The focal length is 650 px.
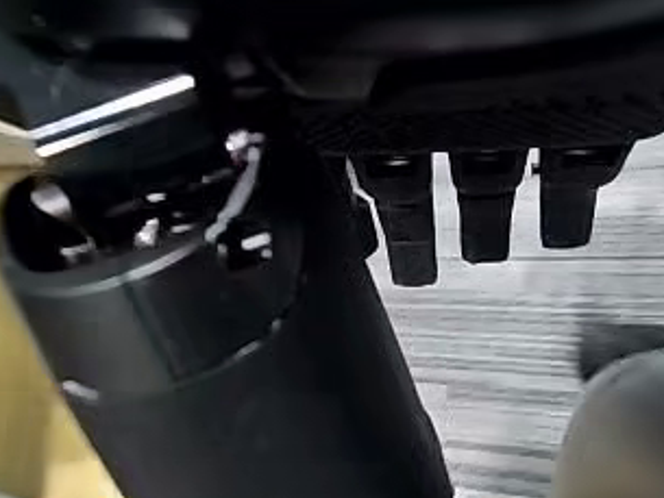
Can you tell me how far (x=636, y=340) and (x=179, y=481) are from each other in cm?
55.8

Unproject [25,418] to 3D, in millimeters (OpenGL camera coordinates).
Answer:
(-210, -119, -476)

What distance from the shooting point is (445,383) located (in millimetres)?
613

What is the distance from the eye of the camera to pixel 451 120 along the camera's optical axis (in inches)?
2.65

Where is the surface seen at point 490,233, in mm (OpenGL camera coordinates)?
(39, 4, -158)

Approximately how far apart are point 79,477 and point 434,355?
1.058 ft

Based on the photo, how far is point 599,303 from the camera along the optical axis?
0.565 metres

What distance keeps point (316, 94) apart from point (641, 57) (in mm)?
28

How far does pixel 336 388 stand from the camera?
6.6cm

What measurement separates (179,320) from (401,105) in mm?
28

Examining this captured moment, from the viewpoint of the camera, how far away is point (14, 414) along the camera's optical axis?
0.481 metres

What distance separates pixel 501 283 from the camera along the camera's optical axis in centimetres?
60.8

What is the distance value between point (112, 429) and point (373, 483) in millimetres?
28

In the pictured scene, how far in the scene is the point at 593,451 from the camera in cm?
11.1

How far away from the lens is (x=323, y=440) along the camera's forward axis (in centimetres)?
6.6

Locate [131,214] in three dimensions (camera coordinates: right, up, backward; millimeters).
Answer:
(-18, 3, -64)

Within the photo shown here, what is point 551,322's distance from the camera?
580 mm
